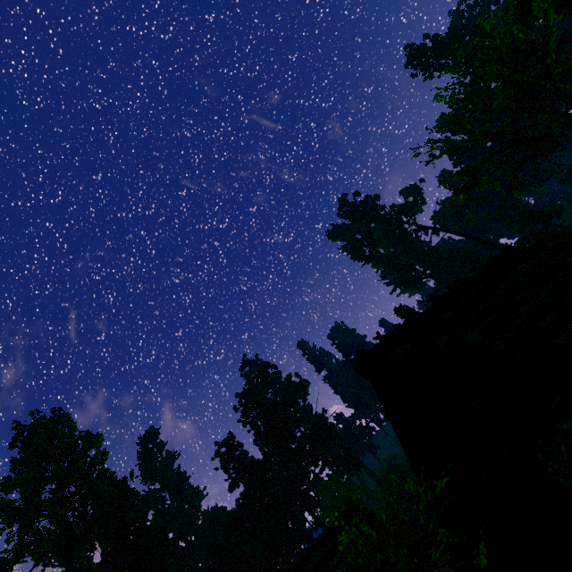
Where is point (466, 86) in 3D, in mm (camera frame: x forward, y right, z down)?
(16000, 10075, -11175)

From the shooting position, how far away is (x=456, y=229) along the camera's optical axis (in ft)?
223

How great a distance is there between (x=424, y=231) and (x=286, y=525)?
2955 inches

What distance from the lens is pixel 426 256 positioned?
7606 cm

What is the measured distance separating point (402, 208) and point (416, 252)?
12.9 meters

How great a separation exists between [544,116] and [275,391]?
7567 cm

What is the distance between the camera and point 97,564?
52.2 meters

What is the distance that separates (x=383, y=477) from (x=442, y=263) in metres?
51.5

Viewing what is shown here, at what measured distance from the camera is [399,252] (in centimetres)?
7825

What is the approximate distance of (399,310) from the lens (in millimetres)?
51000

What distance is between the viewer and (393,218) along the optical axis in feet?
247

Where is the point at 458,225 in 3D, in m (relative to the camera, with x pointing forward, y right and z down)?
(68.12, 41.19, -14.37)

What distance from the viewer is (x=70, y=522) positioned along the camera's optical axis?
3972cm

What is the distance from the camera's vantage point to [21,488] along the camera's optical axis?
41688mm

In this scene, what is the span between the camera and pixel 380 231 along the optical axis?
261 feet

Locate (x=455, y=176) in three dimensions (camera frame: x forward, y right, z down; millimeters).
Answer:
(17281, 10234, -6615)
